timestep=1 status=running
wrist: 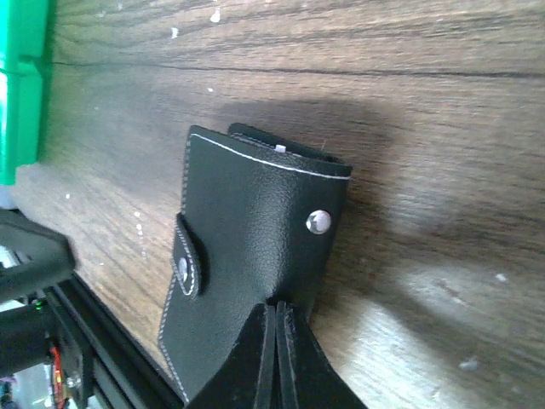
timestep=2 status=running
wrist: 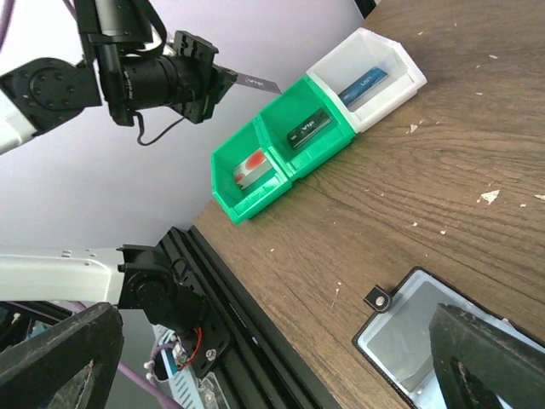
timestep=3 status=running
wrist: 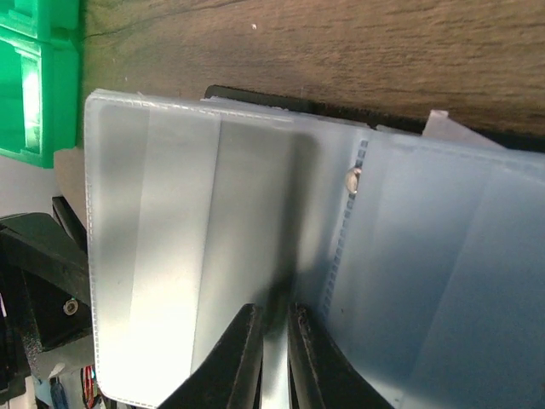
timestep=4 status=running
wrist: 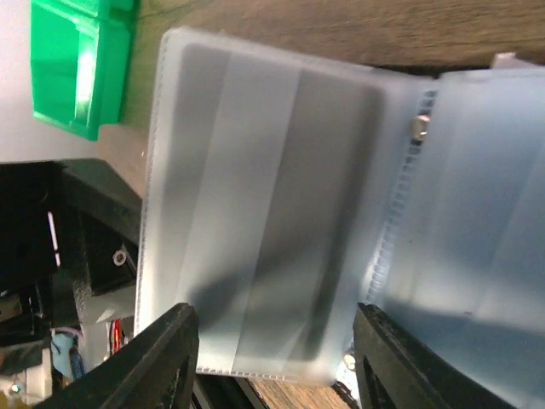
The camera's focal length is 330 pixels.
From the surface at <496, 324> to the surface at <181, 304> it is 7 centimetres.
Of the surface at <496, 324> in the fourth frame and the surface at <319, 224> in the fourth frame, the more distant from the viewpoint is the surface at <319, 224> in the fourth frame.
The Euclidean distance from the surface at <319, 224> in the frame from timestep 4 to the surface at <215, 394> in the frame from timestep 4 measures 15 centimetres.
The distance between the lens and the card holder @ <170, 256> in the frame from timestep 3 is 9 centimetres.
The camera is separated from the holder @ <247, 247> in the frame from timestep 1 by 10 centimetres.
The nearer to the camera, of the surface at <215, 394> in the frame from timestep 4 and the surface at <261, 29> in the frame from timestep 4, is the surface at <261, 29> in the frame from timestep 4.
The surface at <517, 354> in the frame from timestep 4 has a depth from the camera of 6 centimetres.
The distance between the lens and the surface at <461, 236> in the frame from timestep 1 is 9 centimetres.
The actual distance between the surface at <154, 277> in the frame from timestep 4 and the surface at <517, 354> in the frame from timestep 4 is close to 9 centimetres.
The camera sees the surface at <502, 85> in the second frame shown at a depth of 41 centimetres.
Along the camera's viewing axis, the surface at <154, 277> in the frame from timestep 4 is 9 centimetres out.
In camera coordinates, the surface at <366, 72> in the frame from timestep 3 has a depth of 8 centimetres.
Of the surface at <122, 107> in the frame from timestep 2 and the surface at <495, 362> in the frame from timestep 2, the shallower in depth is the surface at <495, 362> in the frame from timestep 2.
